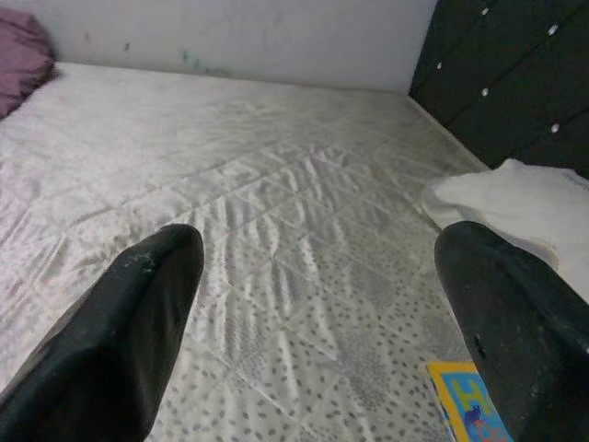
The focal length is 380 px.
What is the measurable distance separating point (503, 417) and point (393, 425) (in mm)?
413

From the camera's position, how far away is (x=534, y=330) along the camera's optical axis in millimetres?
64

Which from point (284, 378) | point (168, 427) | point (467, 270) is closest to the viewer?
point (467, 270)

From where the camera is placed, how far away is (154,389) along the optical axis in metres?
0.07

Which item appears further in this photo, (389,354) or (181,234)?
(389,354)

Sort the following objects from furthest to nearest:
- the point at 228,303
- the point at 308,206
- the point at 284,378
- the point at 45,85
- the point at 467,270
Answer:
the point at 45,85 > the point at 308,206 > the point at 228,303 > the point at 284,378 > the point at 467,270

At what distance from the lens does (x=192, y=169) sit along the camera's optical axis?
0.80 m

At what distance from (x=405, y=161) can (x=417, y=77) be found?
53.3 centimetres

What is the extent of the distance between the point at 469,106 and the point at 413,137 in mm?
177

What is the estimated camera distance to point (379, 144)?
1.04 meters

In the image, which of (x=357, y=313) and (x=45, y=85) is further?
(x=45, y=85)

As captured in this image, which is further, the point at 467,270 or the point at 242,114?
the point at 242,114

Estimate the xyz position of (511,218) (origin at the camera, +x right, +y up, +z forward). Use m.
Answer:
(0.347, 0.004, 0.601)

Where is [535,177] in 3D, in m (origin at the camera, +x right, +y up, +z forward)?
(0.426, 0.078, 0.662)

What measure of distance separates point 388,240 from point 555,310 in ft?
2.15

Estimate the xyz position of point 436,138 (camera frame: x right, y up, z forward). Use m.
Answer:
(0.424, 0.248, 1.125)

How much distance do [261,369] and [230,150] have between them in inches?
22.08

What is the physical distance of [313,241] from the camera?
2.194 feet

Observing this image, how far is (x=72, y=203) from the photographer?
65.7cm

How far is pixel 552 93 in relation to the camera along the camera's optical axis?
82.6 centimetres

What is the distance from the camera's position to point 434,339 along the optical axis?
1.768 ft

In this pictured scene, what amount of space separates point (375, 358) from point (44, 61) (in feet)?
3.76

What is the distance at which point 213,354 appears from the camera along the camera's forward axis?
0.47 m
